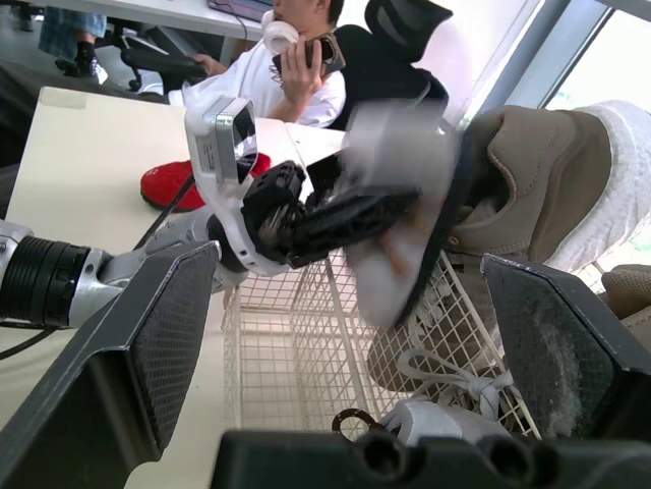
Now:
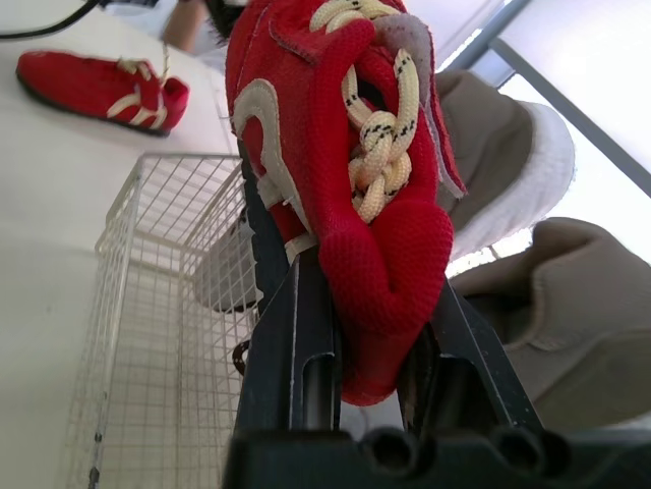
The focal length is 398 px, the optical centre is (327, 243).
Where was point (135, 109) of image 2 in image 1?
hidden
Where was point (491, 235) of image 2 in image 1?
[587, 257]
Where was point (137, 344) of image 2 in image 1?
[268, 409]
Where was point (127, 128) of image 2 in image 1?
hidden
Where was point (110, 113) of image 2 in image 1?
hidden
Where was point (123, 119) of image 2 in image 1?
hidden
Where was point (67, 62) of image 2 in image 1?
[170, 173]
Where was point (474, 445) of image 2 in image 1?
on the gripper
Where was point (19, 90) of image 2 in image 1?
[143, 205]
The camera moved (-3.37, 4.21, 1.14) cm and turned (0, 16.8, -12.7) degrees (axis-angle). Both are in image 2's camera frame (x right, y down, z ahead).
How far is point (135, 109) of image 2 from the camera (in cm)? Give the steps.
Same point in image 1: hidden, so can't triangulate
Depth ≈ 42.4 cm
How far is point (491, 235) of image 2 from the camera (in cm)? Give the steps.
Same point in image 1: (587, 257)
Lens distortion: small
Corrected for the turn = (587, 257) rotated by (0, -16.8, 12.7) degrees = (437, 293)
Disparity in y = 293 − 235 = 58 px
Pixels from centre = 293 − 243 = 50 px
Depth = (focal length × move down − pixels from centre × move ahead) / disparity = (398 × 4.21 − 50 × 1.14) / 58 = (1675.58 − 57) / 58 = 1618.58 / 58 = 27.9 cm
